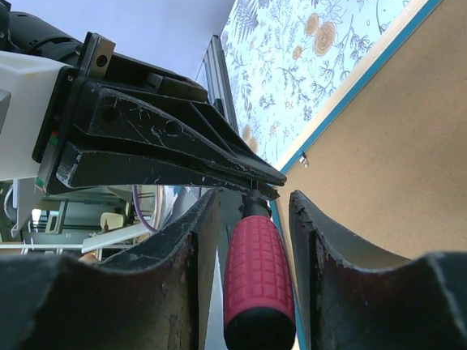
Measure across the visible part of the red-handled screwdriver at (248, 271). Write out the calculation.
True span ≈ 2.0 cm
Opposite edges: (225, 271), (289, 271)
Apparent span = 289 - 225 = 64 px
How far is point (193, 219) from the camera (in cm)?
10.4
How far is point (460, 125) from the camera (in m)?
0.202
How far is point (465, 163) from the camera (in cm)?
19.5
